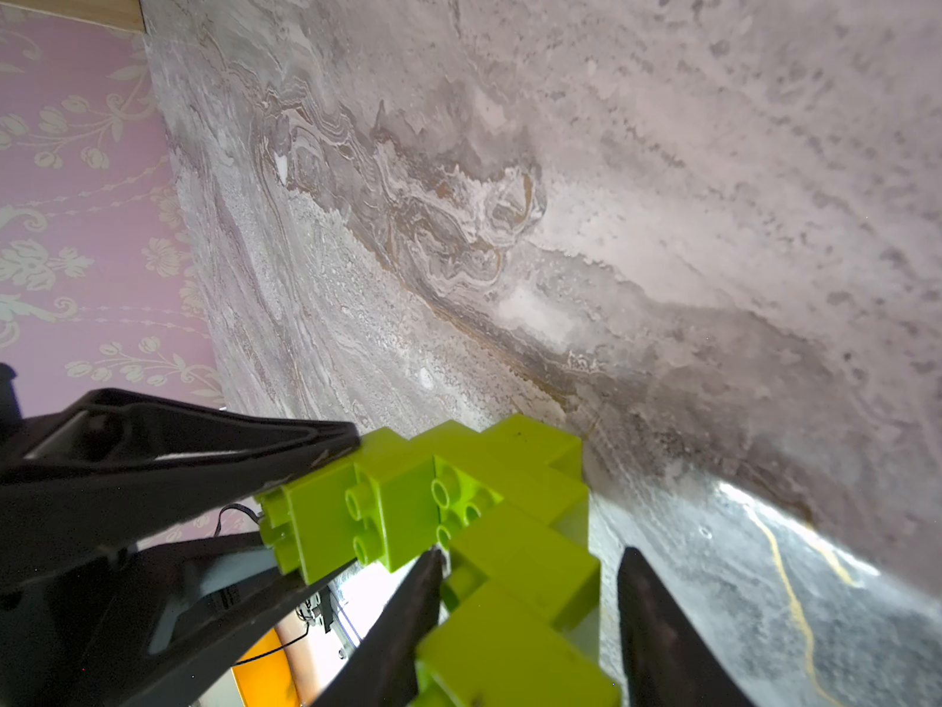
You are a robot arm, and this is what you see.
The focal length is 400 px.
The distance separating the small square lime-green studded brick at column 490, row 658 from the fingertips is 0.025 meters.
